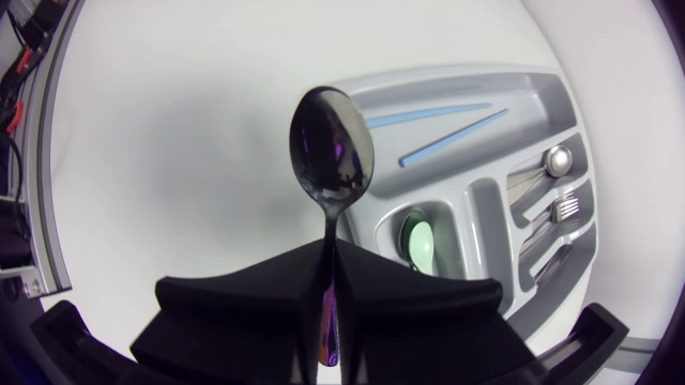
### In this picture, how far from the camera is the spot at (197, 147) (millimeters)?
Maybe 162 millimeters.

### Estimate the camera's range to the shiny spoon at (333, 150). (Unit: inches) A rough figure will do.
It's roughly 3 inches from the lens.

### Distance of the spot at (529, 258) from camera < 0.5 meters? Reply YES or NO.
YES.

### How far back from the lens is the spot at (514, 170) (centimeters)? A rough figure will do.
22 centimeters or so.

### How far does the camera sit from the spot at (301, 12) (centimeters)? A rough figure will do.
I'd say 19 centimeters.

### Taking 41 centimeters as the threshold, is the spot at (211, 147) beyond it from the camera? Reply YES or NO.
NO.

